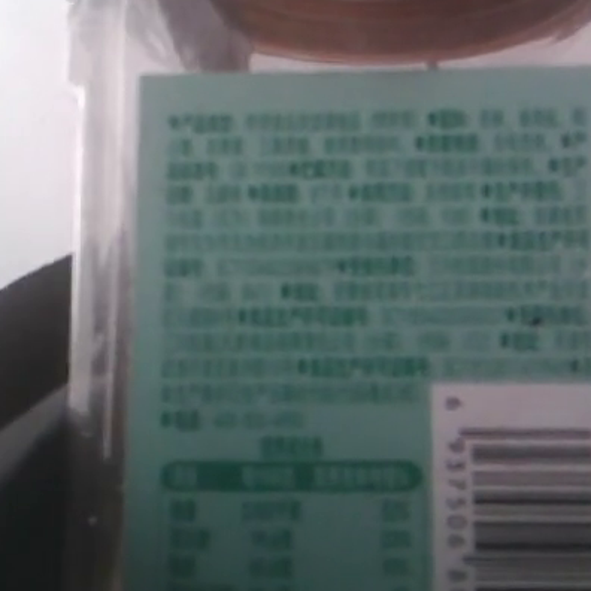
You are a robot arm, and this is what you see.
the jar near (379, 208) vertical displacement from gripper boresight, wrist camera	1.9 inches up
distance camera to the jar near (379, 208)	2.8 inches
